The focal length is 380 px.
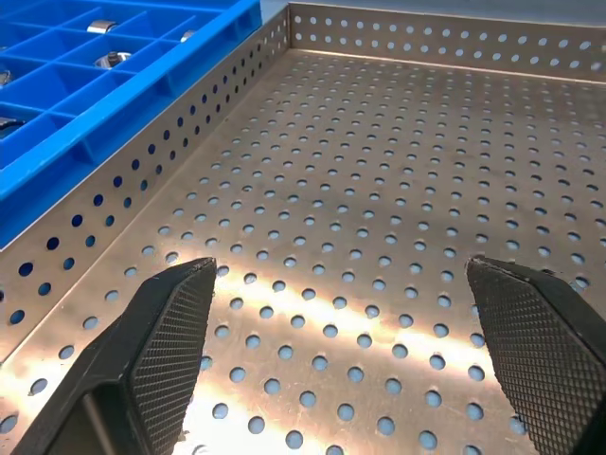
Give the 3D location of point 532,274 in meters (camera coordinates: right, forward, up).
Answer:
(0.051, 0.079, -0.010)

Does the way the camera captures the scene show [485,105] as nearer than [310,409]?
No

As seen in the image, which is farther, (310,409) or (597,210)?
(597,210)

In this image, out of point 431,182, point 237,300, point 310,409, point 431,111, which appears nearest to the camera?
point 310,409

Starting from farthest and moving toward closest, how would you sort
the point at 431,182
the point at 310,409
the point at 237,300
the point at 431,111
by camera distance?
the point at 431,111 → the point at 431,182 → the point at 237,300 → the point at 310,409

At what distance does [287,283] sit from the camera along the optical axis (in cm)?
20.8

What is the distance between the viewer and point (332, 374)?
0.560 ft

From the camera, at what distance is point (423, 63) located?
1.263 feet

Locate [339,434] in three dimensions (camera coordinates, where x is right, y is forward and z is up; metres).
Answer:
(0.018, 0.153, -0.085)

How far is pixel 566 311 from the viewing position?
0.068m

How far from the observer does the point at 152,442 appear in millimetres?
65

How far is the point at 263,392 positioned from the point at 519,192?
0.209 meters

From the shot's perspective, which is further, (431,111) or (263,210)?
(431,111)

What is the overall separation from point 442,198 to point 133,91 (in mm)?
209

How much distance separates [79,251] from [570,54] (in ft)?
1.427

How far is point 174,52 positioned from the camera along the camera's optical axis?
10.48 inches

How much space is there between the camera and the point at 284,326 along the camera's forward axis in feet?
0.623

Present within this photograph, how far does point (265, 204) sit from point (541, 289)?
19.4 centimetres

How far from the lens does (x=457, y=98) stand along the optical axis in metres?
0.333

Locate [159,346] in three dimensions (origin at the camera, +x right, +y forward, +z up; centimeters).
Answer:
(-2.4, 6.6, -2.1)

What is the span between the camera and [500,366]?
85 mm

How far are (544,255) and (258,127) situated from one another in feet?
0.746

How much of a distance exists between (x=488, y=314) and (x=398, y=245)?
0.132 metres
